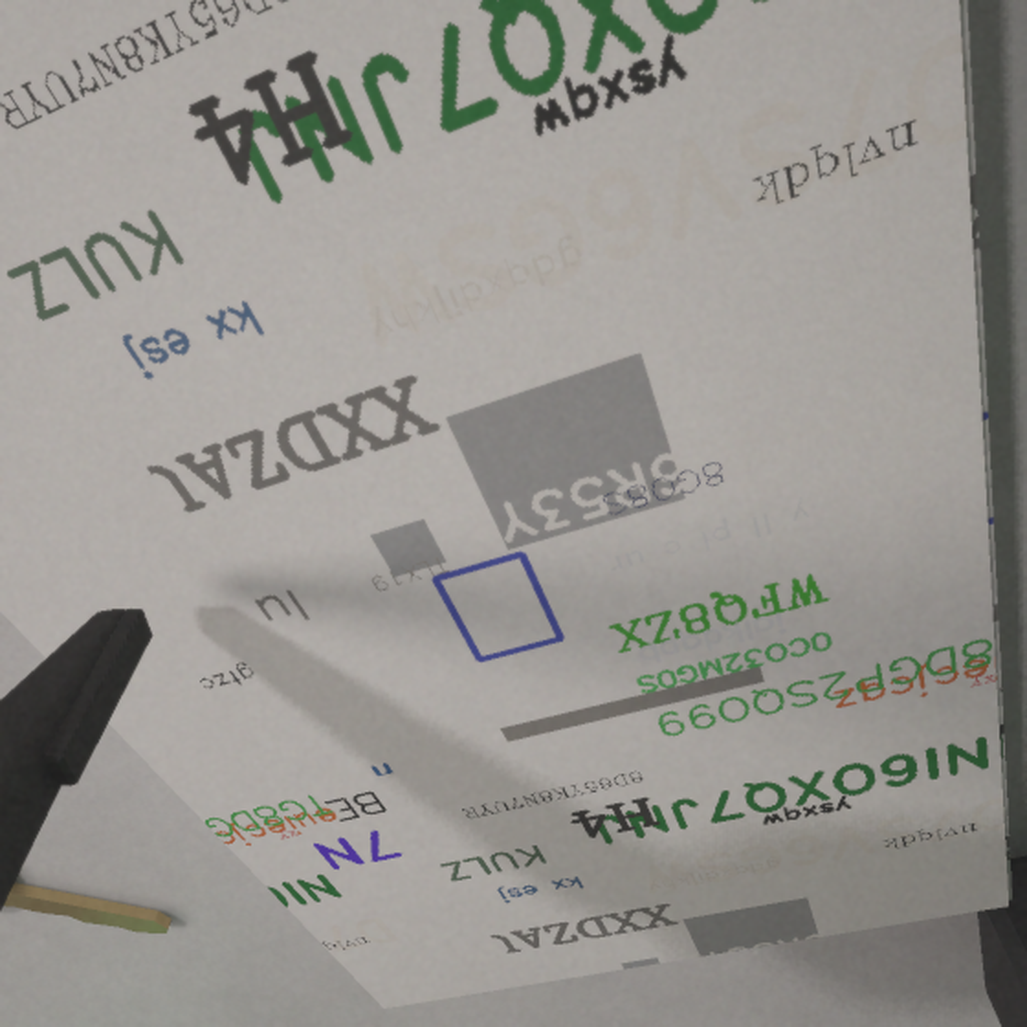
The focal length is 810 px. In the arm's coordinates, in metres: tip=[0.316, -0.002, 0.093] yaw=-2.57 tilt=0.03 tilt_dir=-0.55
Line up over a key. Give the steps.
Key: pixel (88, 908)
Spot straight below the gripper: (600, 585)
Error right in the picture: about -0.099 m
Error up in the picture: about -0.095 m
Picture right, in the arm's axes = (cos(yaw), sin(yaw)) = (cos(-2.57), sin(-2.57)) = (-0.841, -0.541)
Picture up, in the arm's axes = (-sin(yaw), cos(yaw)) = (0.541, -0.841)
Move = error right * picture right + error up * picture up = -0.099 * (-0.841, -0.541) + (-0.095) * (0.541, -0.841) = (0.032, 0.133) m
Goal = tip + move = (0.316, -0.002) + (0.032, 0.133) = (0.348, 0.131) m
Distance to move = sqrt(0.032^2 + 0.133^2) = 0.137 m
Already lined up (within 0.02 m)? 0.137 >= 0.02, so no
